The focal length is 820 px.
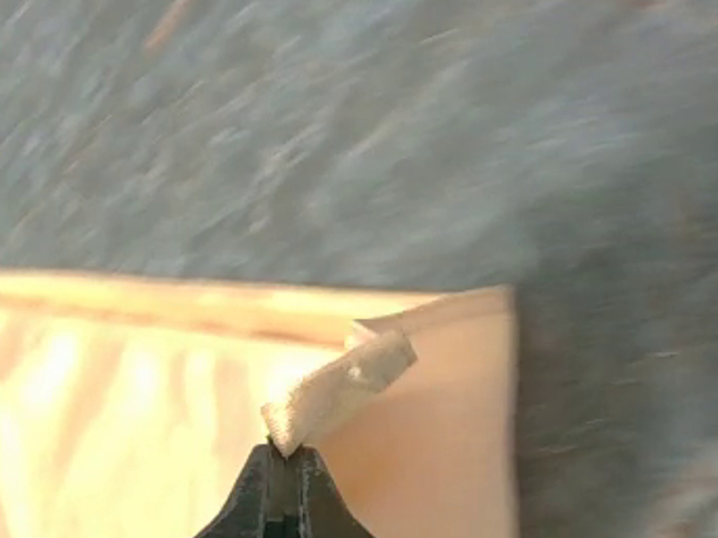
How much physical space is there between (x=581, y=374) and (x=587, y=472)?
0.026m

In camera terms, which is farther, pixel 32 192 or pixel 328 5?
pixel 32 192

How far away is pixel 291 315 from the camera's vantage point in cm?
27.5

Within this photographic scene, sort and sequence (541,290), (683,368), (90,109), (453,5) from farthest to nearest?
(90,109)
(453,5)
(541,290)
(683,368)

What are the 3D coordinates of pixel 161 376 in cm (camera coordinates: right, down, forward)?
(-7.5, 4.1, 30.5)

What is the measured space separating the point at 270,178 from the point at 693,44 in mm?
138

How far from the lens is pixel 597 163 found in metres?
0.227

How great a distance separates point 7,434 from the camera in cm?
35.4

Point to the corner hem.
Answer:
[334, 384]

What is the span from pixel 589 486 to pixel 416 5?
0.508 feet

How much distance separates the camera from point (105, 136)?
344 mm

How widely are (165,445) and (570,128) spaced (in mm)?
180

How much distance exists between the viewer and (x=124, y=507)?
0.308 meters

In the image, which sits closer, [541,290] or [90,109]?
[541,290]

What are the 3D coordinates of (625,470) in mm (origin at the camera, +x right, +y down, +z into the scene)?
(68, 52, 210)

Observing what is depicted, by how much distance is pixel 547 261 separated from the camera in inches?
9.07

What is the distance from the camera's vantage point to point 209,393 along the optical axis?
0.291 m

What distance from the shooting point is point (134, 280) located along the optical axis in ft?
1.051
